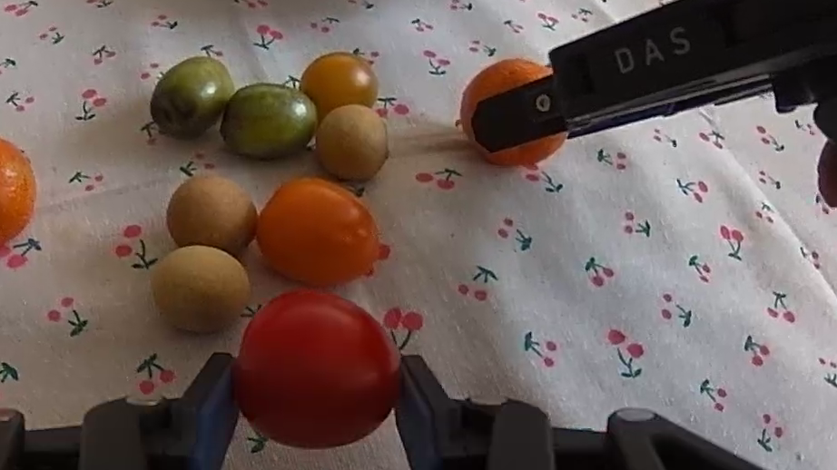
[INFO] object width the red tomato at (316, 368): 3.4 cm
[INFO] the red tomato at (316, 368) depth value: 13.0 cm
